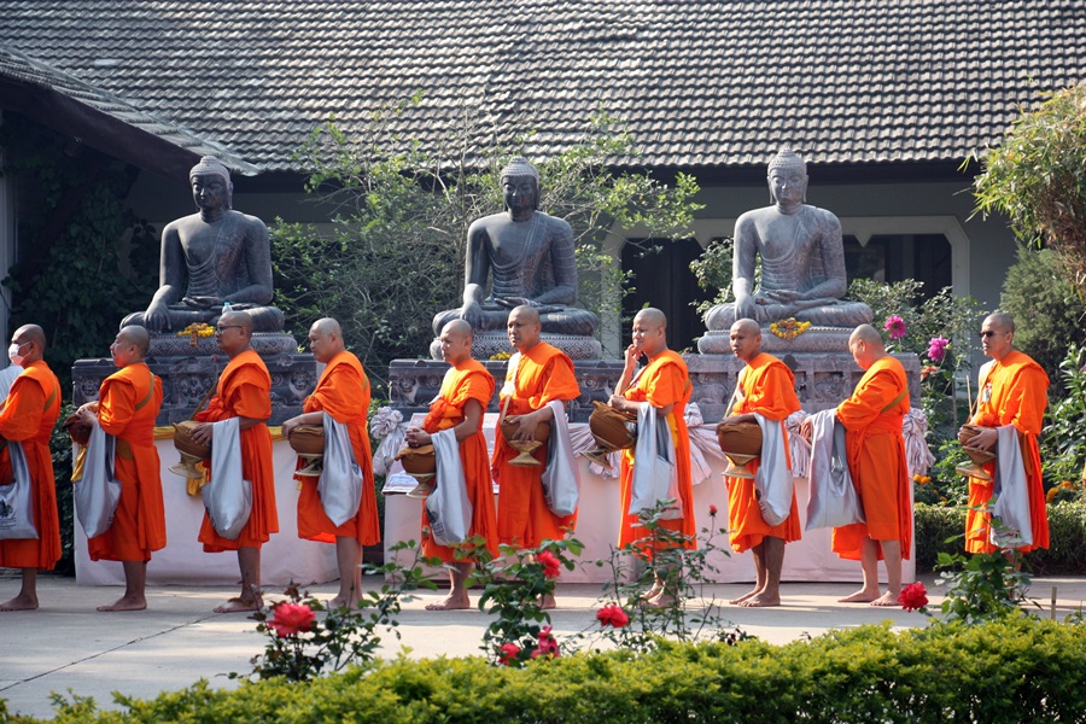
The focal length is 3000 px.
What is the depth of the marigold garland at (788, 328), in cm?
1948.4
